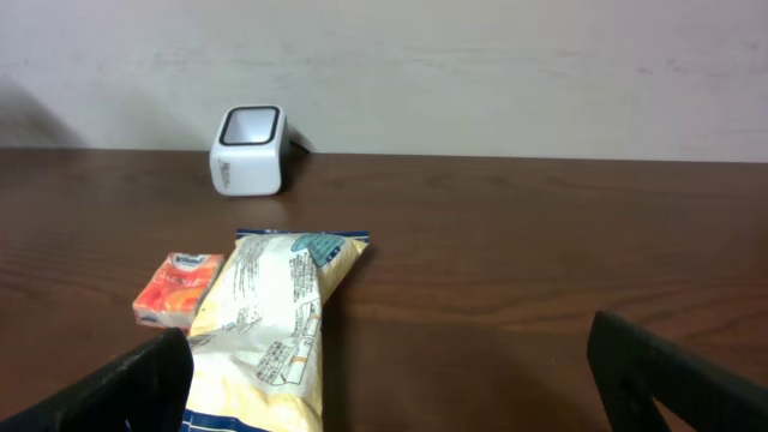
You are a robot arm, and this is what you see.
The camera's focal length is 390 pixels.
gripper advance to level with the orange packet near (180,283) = 7.6 in.
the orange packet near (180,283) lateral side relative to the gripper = Left.
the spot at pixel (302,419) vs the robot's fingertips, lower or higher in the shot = Lower.
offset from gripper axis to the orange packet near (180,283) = 6.5 in left, 4.4 in down.
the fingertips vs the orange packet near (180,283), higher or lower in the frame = Lower.
